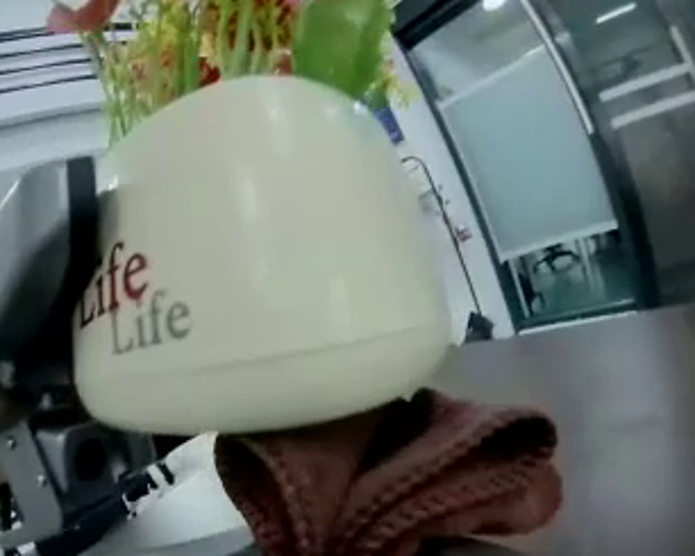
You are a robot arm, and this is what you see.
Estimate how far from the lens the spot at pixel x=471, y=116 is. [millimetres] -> 2434 millimetres.
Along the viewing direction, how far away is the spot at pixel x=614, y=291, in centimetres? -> 210.6 centimetres.
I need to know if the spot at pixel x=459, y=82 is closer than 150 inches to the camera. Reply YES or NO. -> YES.
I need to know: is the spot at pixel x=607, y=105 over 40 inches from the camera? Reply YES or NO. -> YES.
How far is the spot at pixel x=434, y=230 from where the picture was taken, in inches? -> 96.5 inches.
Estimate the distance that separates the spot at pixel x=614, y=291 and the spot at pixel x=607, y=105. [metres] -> 1.230 metres.
